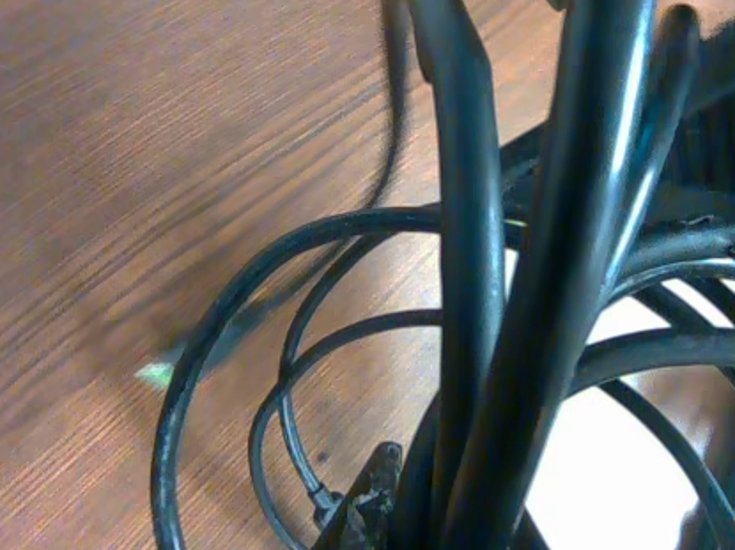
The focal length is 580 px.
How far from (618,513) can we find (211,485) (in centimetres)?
23.4

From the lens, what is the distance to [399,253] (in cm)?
31.4

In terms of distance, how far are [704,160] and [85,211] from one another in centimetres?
24.7

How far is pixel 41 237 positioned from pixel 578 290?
0.26 meters

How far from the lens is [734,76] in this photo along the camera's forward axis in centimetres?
10.2

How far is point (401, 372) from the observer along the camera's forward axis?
300 millimetres

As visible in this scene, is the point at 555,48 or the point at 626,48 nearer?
the point at 626,48

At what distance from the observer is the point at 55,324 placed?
254mm

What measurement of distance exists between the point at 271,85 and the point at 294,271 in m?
0.10

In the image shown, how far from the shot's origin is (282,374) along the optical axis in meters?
0.27

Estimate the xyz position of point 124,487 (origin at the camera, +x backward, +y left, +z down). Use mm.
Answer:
(-250, 98, 87)

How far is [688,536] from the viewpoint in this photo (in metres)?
0.34

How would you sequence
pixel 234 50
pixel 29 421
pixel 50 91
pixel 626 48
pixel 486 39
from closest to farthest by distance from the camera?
pixel 626 48, pixel 29 421, pixel 50 91, pixel 234 50, pixel 486 39

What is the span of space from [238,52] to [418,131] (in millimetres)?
105

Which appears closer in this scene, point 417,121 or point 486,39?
point 417,121

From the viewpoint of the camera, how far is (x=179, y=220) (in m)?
0.28

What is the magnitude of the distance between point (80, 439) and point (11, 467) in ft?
0.08

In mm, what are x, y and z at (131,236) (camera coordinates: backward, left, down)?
(-271, 103, -17)

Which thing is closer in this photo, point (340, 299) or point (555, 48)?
point (340, 299)

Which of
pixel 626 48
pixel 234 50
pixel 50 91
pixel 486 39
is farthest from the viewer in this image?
pixel 486 39

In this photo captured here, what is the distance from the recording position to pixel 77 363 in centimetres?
25.4

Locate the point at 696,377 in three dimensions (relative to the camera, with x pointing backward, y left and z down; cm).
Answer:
(-37.2, -22.8, 7.2)

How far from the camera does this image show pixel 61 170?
0.27 meters
